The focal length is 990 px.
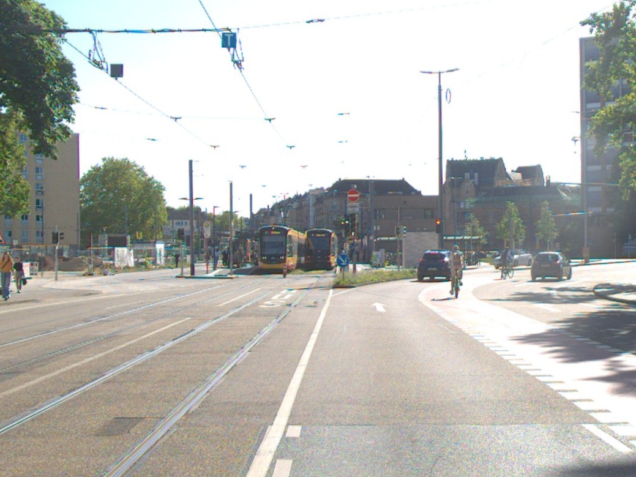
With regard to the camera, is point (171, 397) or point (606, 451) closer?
point (606, 451)

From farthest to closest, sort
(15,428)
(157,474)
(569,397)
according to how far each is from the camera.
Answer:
(569,397) > (15,428) > (157,474)

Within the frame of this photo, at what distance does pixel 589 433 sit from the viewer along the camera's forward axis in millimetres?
8386

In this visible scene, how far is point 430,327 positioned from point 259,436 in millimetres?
13169

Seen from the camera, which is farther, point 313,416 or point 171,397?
point 171,397

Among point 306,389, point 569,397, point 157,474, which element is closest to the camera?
point 157,474

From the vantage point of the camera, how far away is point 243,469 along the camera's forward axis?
725 centimetres

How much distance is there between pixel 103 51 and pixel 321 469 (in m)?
17.1

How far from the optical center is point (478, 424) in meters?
9.03

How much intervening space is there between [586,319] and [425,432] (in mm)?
15701

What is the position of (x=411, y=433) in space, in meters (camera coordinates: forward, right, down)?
(8.54, 0.81, 1.61)

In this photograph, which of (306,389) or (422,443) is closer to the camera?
(422,443)

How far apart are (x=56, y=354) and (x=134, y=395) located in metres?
5.85

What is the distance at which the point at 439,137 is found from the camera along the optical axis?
201 feet

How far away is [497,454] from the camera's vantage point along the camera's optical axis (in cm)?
752

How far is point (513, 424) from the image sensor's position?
8.98 meters

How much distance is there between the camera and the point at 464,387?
11.5 metres

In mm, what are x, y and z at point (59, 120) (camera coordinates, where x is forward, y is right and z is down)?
(35002, -8788, -3843)

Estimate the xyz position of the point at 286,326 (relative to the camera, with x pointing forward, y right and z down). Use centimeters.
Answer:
(2196, -68, 184)

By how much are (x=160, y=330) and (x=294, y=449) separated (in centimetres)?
1341

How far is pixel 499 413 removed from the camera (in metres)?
9.57

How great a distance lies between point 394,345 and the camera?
17.0 metres

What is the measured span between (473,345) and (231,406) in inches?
302
